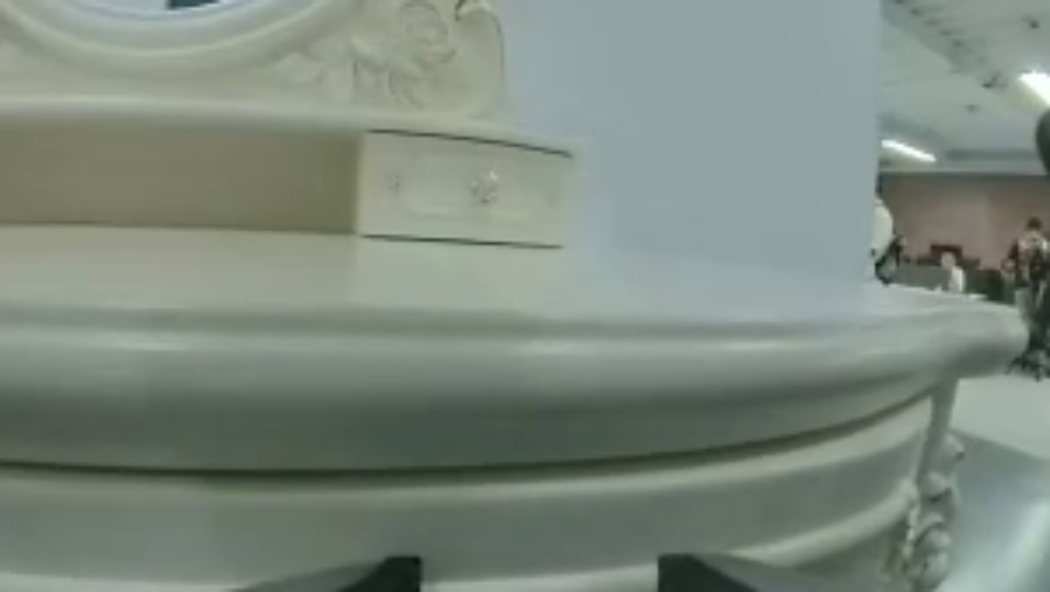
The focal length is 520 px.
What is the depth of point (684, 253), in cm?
65.5
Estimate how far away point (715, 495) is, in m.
0.108
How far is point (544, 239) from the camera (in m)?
0.427
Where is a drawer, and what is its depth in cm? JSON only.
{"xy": [425, 187], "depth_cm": 37.9}
